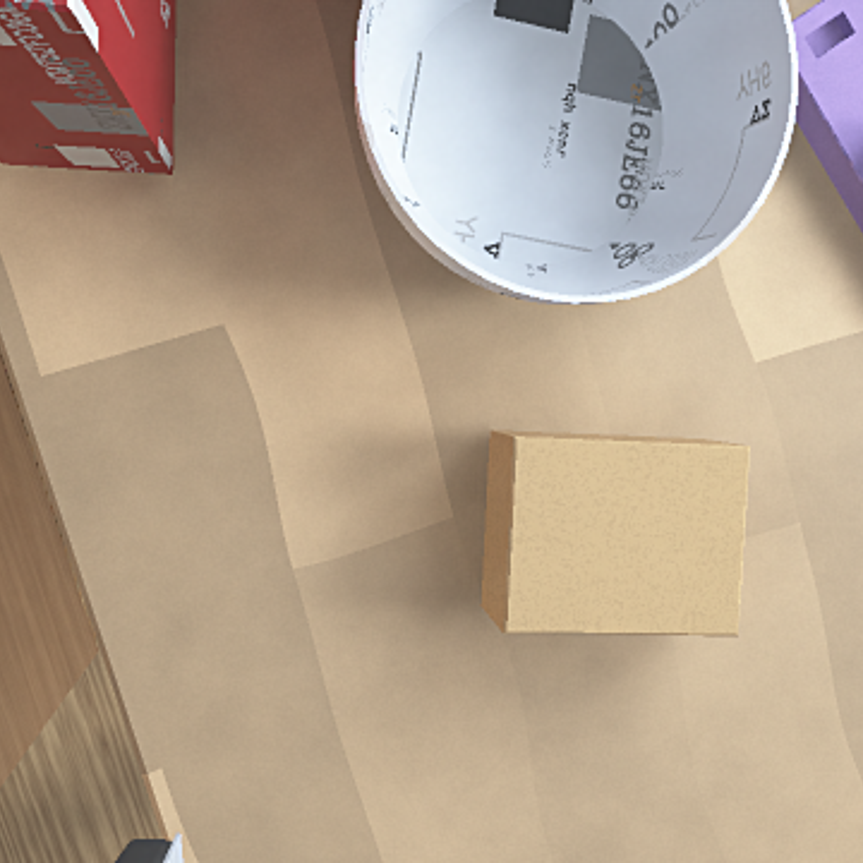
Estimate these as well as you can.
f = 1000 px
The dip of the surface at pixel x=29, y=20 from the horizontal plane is 89°.
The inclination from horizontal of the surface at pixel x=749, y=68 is 82°.
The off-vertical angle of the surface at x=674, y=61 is 27°.
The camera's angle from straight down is 8°.
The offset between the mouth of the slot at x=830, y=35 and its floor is 0.2 inches.
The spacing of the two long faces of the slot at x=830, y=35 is 0.3 inches.
